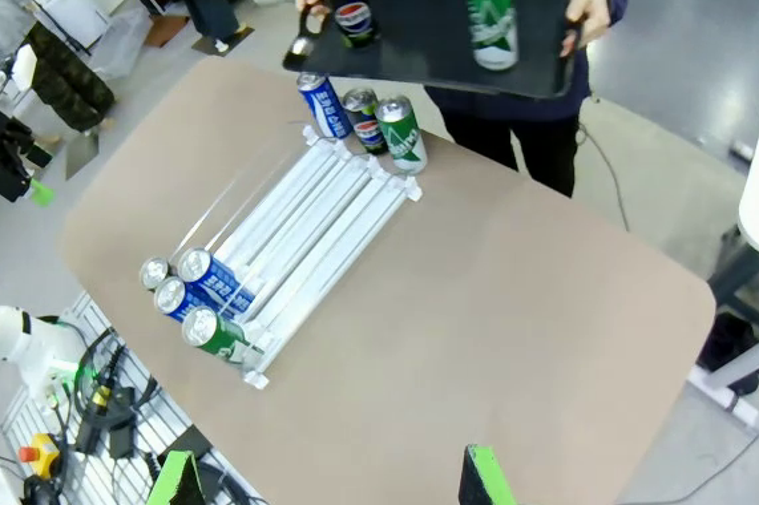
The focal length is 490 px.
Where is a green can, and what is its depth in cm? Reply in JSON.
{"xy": [205, 328], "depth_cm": 58.3}
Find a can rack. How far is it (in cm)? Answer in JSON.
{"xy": [309, 227], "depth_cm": 75.2}
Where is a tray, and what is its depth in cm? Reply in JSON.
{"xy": [422, 15], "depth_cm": 63.5}
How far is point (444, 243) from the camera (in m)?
0.676
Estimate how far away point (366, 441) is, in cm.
61.6
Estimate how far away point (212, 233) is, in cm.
82.7
